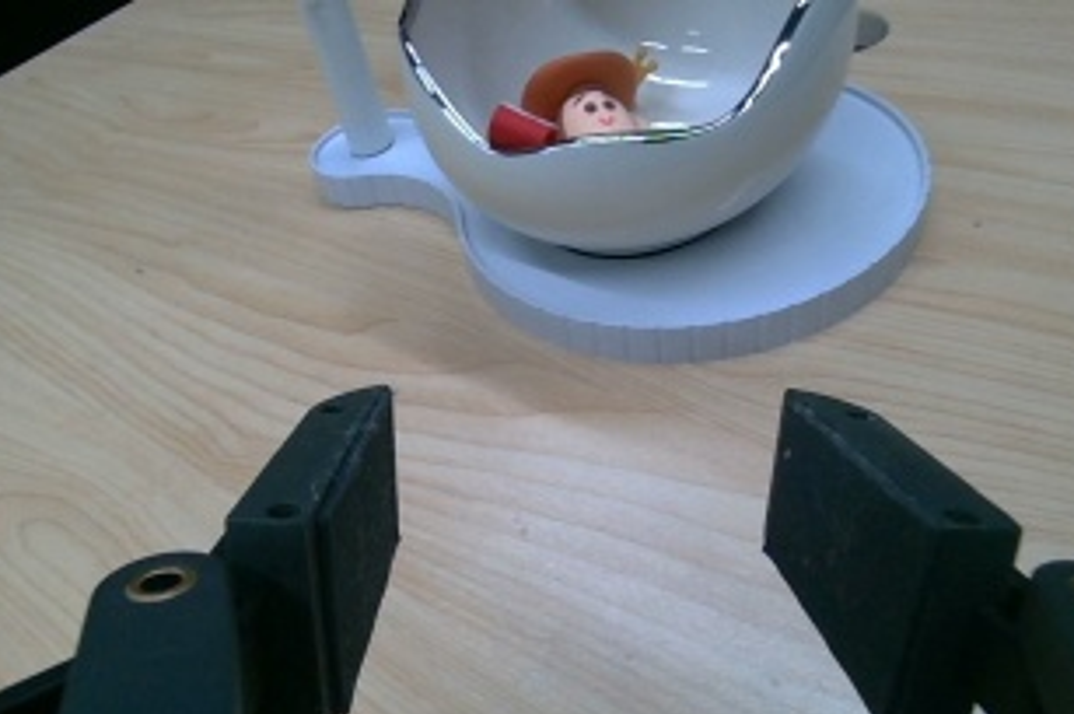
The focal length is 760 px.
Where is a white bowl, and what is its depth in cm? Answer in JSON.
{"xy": [613, 194], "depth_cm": 20.9}
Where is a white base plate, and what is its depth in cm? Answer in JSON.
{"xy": [718, 299], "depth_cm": 23.5}
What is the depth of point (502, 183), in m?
0.22
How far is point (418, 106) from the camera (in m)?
0.23
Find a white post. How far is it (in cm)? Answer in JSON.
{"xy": [348, 57], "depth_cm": 30.9}
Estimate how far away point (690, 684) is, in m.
0.17
